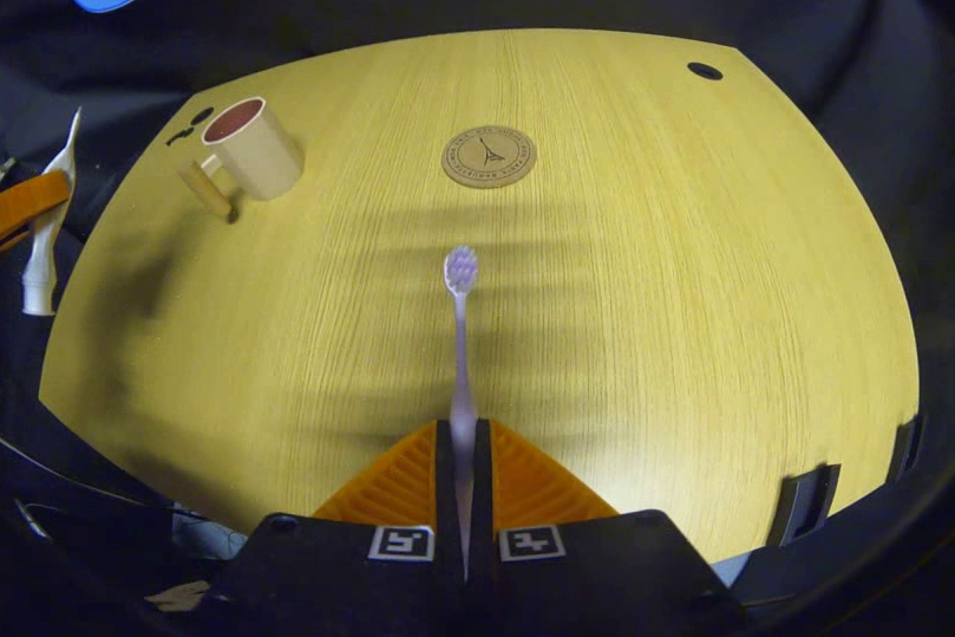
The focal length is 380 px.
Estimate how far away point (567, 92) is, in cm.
38.6
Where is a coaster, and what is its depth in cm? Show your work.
Position in the image: (490, 154)
Edges: (443, 157), (535, 157)
Span in pixels = 535 - 443 = 92 px
True span ≈ 8.6 cm
Depth = focal length · true span / span in pixels = 380 · 8.6 / 92 = 35.5 cm
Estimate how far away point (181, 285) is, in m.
0.321
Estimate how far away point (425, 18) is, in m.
0.479
